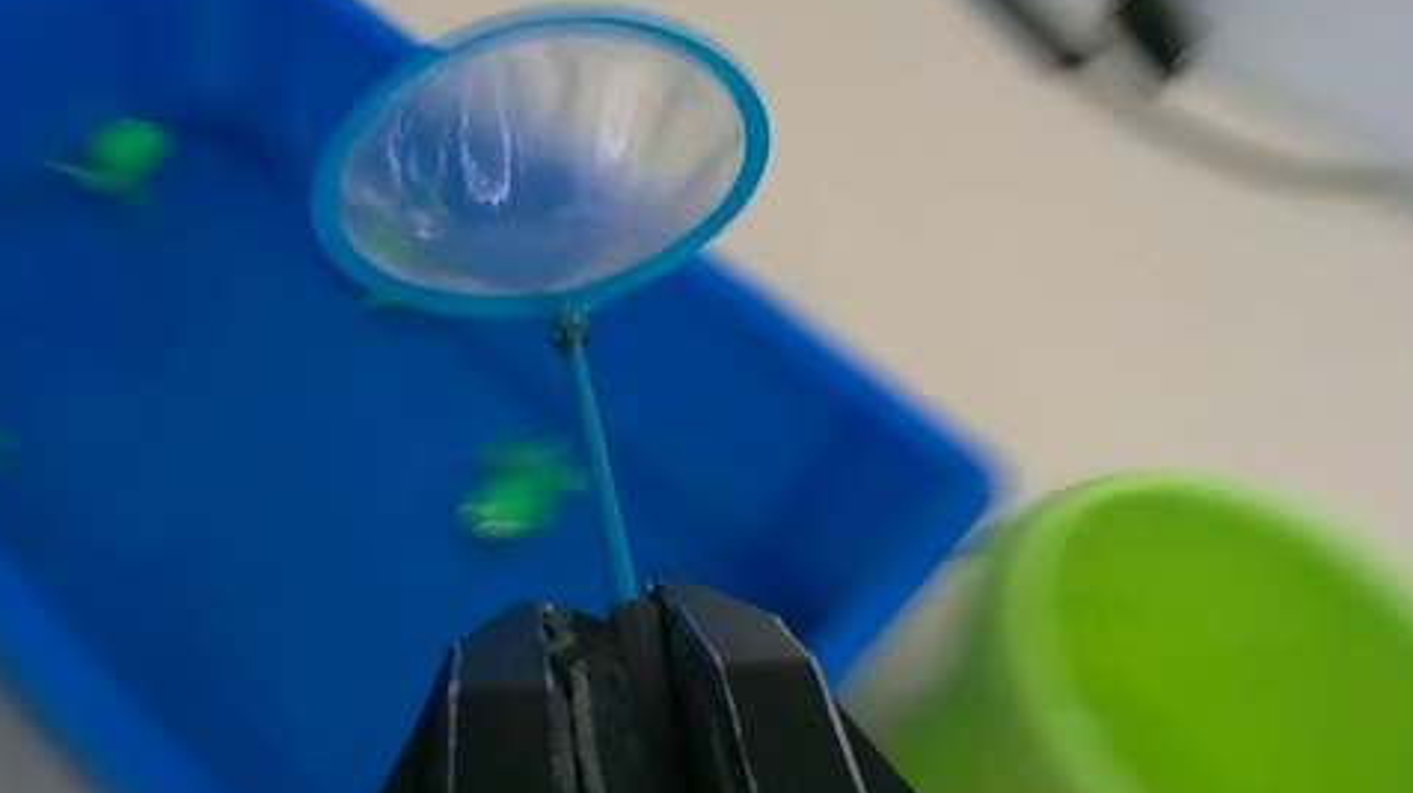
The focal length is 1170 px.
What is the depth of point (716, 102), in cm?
19.9
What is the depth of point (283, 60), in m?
0.345
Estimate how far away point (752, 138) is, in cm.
19.9
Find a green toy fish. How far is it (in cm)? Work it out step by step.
Location: (515, 506)
Opposite edges: (490, 471), (554, 525)
Span in pixels = √((554 − 490)² + (525 − 471)²) = 84 px
Physical span ≈ 2.2 cm
Distance from the camera = focal length × physical span ÷ span in pixels = 1170 × 2.2 ÷ 84 = 30.6 cm
